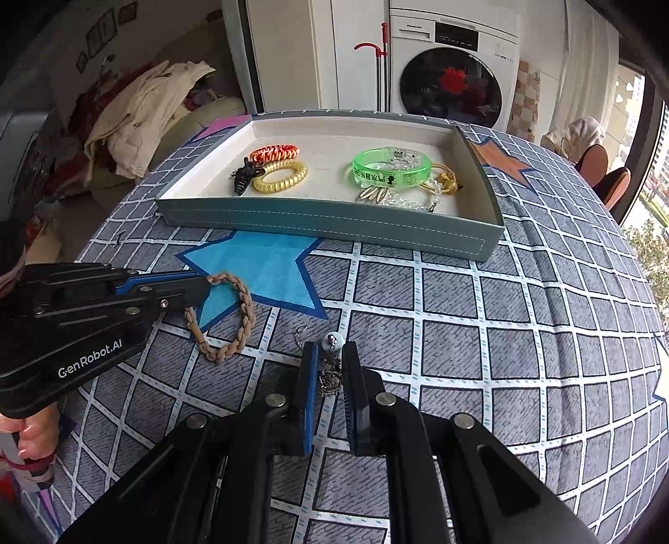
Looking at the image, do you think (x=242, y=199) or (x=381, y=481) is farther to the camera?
(x=242, y=199)

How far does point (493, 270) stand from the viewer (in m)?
0.16

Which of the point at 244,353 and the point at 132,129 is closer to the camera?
the point at 244,353

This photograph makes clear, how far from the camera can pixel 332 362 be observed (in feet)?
0.39

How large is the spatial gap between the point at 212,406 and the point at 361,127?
1.107 feet

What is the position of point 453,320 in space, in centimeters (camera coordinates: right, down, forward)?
(7.6, 2.1, 14.1)

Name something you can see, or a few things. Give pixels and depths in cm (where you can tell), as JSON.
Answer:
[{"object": "washing machine", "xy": [452, 84], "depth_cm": 78.1}, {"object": "silver chain necklace", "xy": [330, 374]}, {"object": "grey checked cloth", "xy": [502, 313], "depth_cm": 13.9}, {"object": "round bead", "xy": [333, 341], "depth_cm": 12.1}]

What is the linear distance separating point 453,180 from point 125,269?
10.73 inches

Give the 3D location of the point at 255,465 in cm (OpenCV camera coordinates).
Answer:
(-1.7, 4.2, 4.8)

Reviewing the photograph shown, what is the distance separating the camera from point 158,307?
11.4 centimetres

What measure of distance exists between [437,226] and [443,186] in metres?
0.09

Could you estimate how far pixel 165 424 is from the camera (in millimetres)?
112

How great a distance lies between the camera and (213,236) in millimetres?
203

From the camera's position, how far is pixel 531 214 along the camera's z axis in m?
0.20

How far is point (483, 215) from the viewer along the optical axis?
171 millimetres

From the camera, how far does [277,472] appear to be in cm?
9.9

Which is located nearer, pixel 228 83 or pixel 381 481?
pixel 381 481

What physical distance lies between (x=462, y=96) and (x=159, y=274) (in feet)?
4.27
